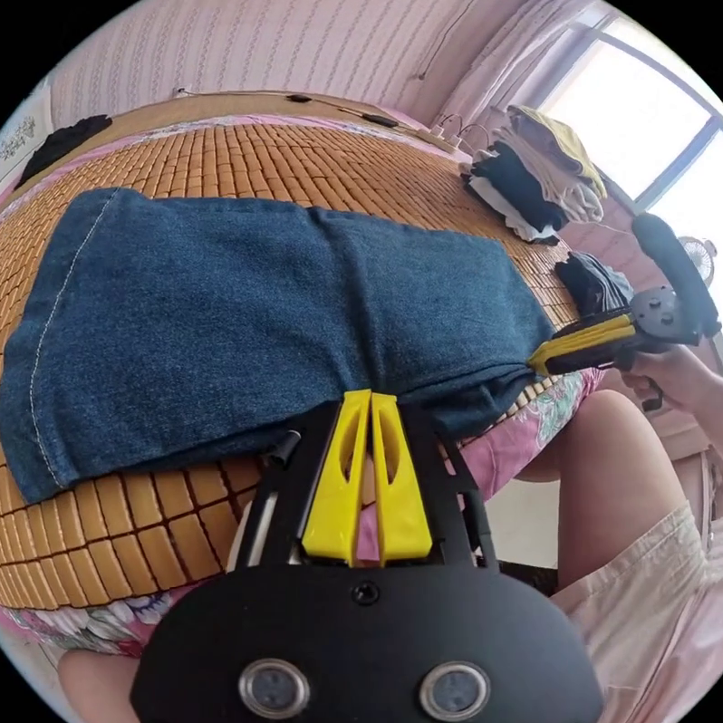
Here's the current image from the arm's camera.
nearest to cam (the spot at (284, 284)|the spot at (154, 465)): The spot at (154, 465).
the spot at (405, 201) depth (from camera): 43cm.
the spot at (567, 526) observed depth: 25cm.
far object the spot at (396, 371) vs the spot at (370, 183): The spot at (370, 183).
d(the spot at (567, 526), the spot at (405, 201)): 61cm.
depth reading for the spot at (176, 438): 14cm.
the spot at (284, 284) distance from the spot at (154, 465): 17cm.
